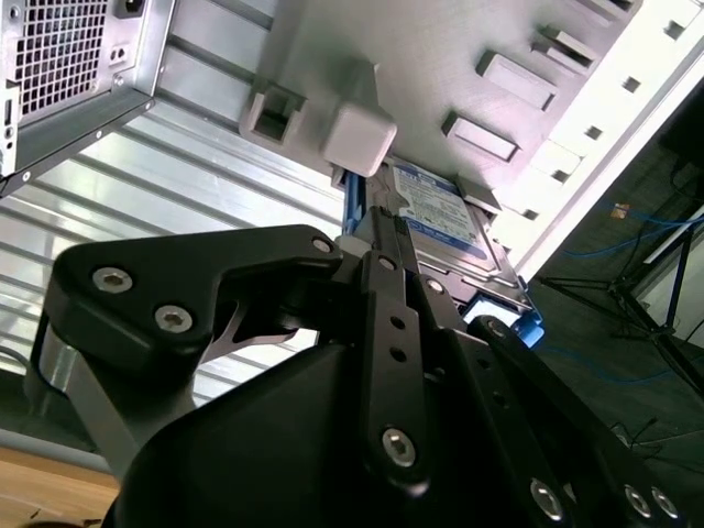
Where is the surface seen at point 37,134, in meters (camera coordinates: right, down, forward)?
(-0.156, -0.063, 0.214)

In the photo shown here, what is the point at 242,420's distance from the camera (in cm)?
6.5

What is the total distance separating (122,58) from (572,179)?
0.35 m

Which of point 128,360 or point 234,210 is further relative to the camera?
point 234,210

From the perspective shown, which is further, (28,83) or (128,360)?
(28,83)

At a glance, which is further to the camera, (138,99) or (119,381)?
(138,99)

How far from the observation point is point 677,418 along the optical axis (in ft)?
5.74

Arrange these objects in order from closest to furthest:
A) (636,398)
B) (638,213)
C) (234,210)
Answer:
1. (234,210)
2. (638,213)
3. (636,398)

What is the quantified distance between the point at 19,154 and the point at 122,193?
17.9cm

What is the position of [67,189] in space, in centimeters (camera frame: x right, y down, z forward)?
(-24.2, -6.2, 36.9)

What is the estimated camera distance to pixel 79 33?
22.1 cm

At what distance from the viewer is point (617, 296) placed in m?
1.27

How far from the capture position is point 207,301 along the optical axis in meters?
0.08

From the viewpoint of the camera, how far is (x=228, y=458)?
5.9cm

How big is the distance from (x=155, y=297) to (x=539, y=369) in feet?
0.30

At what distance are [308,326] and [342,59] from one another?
0.25 metres

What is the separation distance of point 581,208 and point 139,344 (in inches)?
15.19

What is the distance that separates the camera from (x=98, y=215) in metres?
0.38

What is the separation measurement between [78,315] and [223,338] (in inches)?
1.30

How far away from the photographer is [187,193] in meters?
0.37

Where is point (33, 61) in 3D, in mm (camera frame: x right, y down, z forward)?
(-143, -91, 194)

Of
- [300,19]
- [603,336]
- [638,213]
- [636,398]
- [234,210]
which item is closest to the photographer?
[300,19]

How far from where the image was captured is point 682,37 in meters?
0.30
